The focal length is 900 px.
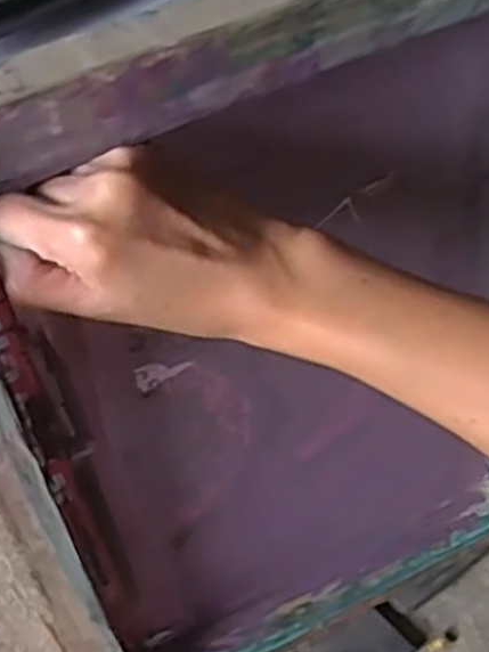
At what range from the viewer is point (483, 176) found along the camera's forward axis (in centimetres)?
49.3

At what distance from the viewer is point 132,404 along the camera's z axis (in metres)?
0.467

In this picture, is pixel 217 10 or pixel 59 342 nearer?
pixel 217 10

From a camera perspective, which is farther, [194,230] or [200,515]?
[200,515]

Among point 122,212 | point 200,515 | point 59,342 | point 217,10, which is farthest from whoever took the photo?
point 200,515

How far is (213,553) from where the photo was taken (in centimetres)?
60.1

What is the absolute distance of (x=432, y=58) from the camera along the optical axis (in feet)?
1.389

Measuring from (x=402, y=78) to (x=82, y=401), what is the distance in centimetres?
22.0

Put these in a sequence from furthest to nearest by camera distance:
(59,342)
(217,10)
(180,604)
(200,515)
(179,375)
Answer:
(180,604), (200,515), (179,375), (59,342), (217,10)

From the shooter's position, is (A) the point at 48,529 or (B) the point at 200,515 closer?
(A) the point at 48,529

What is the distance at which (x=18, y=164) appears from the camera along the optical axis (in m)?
0.317

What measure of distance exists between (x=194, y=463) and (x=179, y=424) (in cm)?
3.8

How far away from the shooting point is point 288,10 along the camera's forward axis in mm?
333

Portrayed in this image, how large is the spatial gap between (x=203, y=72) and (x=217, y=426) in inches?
9.29

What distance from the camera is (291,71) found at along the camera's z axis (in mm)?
346

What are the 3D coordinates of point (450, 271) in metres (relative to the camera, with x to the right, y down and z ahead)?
(0.116, -0.031, 0.510)

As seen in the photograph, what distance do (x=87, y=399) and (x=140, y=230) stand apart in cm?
16.4

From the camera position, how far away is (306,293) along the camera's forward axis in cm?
32.2

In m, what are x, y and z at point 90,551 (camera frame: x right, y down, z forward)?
(-0.089, 0.130, 0.521)

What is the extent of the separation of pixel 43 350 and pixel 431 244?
0.216 m

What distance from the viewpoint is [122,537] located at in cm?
52.6

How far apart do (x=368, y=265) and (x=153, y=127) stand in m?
0.095

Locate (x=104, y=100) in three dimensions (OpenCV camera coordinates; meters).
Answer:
(-0.050, -0.080, 0.319)
